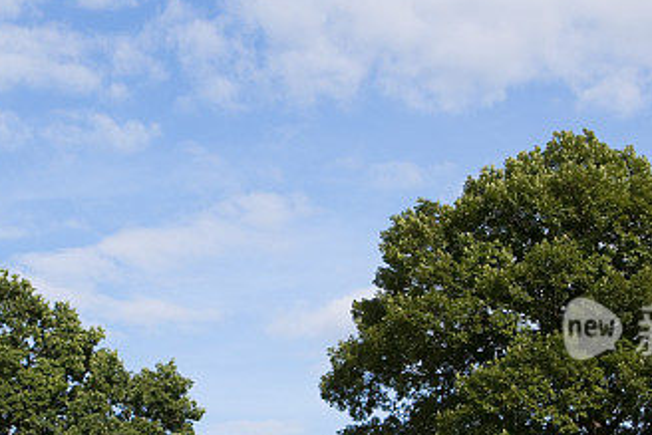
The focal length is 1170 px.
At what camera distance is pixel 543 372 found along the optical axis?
98.2ft

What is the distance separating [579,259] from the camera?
102ft

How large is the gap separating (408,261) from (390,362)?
9.80 ft

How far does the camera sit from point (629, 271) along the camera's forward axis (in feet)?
105

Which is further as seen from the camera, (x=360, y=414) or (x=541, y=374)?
(x=360, y=414)

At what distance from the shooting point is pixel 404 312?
31670 millimetres

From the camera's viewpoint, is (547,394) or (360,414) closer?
(547,394)

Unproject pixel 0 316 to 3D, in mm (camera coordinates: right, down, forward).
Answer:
(-12360, 3759, 43671)

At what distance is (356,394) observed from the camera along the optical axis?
114ft

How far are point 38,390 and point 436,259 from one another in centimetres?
1651

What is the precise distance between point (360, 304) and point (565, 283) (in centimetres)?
705

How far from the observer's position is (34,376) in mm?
41458

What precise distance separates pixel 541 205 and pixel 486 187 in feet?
7.46

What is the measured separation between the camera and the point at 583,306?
31009 millimetres

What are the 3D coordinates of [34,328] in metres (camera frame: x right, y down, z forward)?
(-10.98, 4.18, 43.39)

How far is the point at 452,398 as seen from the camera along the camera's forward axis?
32711mm

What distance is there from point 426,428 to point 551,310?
493 cm

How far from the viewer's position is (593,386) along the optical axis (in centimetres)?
2958

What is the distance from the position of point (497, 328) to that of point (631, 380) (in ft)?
11.8

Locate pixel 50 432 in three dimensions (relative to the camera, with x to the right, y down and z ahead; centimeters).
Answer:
(-994, 775, 4132)
